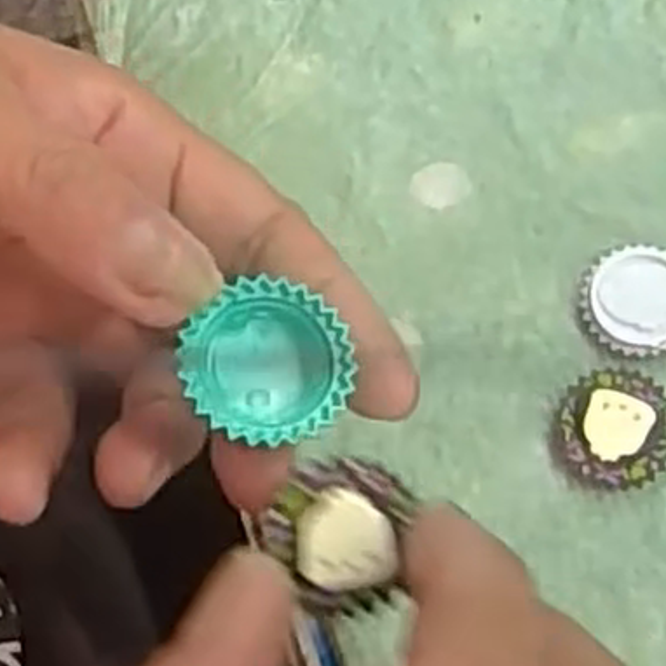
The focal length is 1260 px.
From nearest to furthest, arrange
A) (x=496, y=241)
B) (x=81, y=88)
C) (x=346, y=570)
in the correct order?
(x=346, y=570), (x=81, y=88), (x=496, y=241)

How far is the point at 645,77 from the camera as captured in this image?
1.046 ft

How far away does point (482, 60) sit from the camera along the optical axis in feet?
1.071

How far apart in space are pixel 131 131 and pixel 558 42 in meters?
0.122

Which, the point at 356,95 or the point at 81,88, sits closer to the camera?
the point at 81,88

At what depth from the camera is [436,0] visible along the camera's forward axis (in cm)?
33.2

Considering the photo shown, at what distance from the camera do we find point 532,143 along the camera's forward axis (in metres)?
0.318

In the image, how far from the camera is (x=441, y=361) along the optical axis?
0.305 m

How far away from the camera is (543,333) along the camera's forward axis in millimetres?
303

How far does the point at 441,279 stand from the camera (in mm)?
310

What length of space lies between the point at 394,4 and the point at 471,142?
0.044m

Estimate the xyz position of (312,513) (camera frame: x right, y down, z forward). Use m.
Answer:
(-0.003, 0.031, 0.220)

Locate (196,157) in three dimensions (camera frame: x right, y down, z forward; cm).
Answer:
(-2.8, -3.7, 26.9)

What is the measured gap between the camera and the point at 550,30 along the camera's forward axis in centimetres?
32.6

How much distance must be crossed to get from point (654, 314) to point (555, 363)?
27mm

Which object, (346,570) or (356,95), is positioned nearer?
(346,570)

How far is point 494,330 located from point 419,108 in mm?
62

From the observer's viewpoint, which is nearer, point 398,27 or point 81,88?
point 81,88

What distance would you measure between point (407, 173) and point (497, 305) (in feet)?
0.136

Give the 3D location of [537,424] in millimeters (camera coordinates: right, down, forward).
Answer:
(49, 22, 297)

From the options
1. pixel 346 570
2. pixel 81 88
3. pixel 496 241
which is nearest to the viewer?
pixel 346 570

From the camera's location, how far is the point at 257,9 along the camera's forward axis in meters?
0.334
